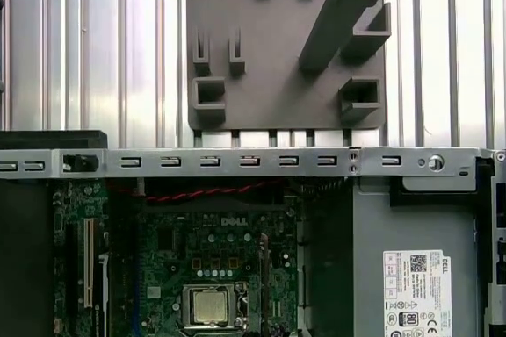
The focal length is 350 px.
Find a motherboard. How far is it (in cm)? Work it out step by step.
Pixel: (157, 284)
Opposite edges: (54, 297), (297, 300)
Apparent size = √((297 − 54)² + (300 − 297)²) = 243 px
True size ≈ 24.2 cm
Depth = focal length × true size ÷ apparent size = 350 × 24.2 ÷ 243 = 34.9 cm
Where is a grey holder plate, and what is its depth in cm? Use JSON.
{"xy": [249, 82], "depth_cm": 36.2}
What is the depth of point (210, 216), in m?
0.350
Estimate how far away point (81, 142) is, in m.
0.225
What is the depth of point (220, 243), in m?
0.350
